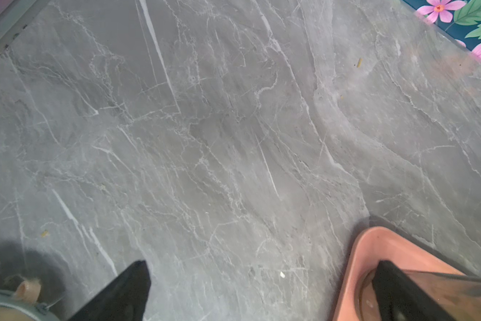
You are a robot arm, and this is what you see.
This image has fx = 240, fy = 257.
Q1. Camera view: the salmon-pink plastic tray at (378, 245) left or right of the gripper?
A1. right

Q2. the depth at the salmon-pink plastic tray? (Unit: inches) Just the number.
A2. 10.4

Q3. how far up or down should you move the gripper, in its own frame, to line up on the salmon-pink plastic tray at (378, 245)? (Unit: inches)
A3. down: 5.1

